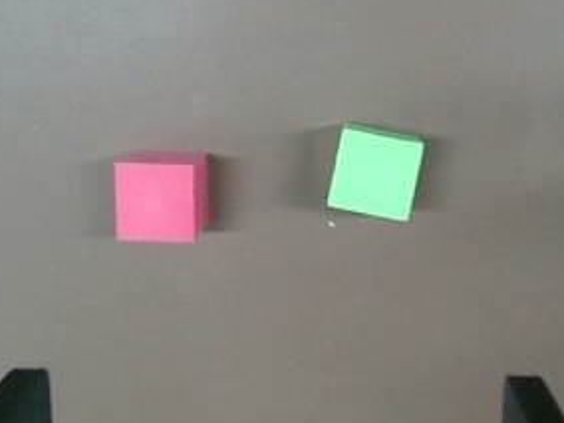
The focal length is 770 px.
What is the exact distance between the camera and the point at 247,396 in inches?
26.62

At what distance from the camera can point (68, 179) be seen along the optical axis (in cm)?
64.3

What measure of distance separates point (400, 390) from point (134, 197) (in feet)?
0.909

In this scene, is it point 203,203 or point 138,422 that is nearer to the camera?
point 203,203

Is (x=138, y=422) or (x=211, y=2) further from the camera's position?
(x=138, y=422)

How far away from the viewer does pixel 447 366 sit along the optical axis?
0.657 meters

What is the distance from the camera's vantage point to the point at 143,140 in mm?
631

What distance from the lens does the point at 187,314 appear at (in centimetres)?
66.3

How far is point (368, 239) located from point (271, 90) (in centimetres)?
14.5

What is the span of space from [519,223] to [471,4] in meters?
0.182

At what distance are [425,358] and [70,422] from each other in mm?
309

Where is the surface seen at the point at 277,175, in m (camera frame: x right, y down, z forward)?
(-0.004, -0.030, 0.629)

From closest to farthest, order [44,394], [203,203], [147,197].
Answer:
1. [44,394]
2. [147,197]
3. [203,203]

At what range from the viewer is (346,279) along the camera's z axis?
0.645 m

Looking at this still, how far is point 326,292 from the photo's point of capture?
64.9cm

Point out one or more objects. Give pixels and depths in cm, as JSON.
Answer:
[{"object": "red cube", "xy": [161, 197], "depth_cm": 57.9}, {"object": "green cube", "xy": [376, 173], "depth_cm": 56.1}]

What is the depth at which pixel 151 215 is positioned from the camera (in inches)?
22.93

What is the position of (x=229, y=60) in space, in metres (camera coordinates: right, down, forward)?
(-0.042, -0.121, 0.610)
